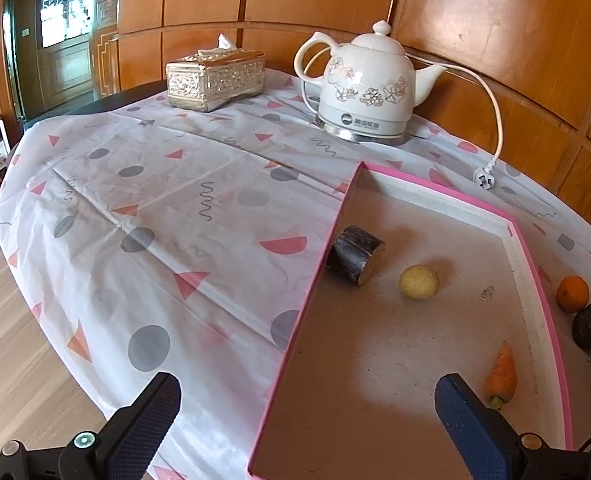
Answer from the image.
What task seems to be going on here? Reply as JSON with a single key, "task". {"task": "moving food items into or out of a tray"}
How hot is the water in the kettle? I can't tell the water's temperature from the photo.
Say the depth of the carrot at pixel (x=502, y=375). The depth is 0.146 meters.
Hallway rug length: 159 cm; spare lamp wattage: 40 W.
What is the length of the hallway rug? The hallway rug is 159 cm long.
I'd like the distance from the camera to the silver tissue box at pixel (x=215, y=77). The depth is 0.480 meters.
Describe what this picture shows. A gripper reaches over a table with a patterned cloth, where a shallow pink-edged tray holds a carrot, a small round yellowish item and a dark cut piece, with a white kettle and an ornate tissue box behind.
